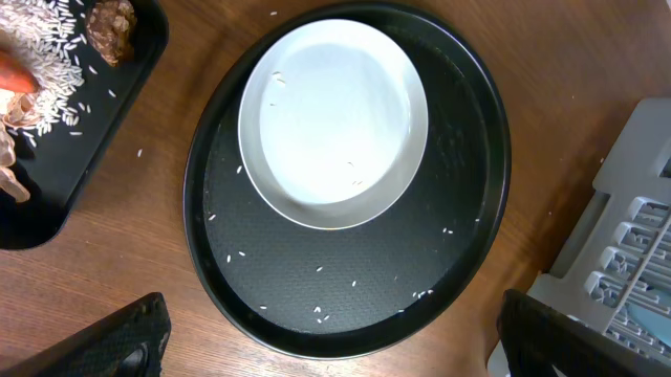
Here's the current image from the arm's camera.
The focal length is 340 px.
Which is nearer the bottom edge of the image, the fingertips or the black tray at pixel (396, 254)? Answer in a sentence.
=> The fingertips are closer to the bottom edge than the black tray at pixel (396, 254).
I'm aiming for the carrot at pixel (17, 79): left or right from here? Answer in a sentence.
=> To bring the tool in line with the carrot at pixel (17, 79), nudge it left.
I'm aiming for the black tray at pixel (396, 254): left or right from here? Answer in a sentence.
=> To bring the tool in line with the black tray at pixel (396, 254), nudge it right.
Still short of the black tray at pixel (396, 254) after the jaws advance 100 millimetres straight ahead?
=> Yes
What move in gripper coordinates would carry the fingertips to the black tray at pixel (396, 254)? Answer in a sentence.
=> Using the gripper's own axes, the move from the fingertips to the black tray at pixel (396, 254) is 68 millimetres to the right, 169 millimetres down and 249 millimetres forward.
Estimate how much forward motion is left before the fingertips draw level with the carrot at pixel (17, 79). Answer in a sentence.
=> Looking down the gripper's axis, the fingertips are behind the carrot at pixel (17, 79) by 156 millimetres.
